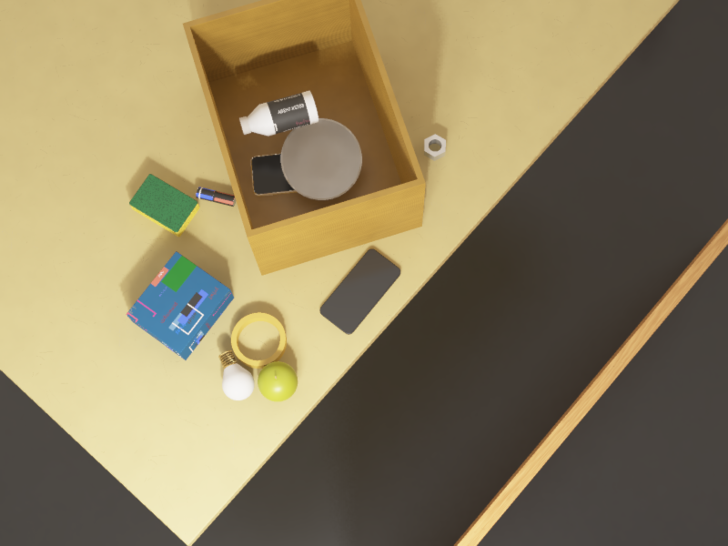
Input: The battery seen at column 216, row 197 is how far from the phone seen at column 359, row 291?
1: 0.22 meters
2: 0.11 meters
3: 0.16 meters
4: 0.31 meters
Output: 4
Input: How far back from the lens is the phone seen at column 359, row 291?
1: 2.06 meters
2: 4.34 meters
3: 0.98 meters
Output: 1
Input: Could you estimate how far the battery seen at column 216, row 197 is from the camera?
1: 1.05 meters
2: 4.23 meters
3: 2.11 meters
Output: 3
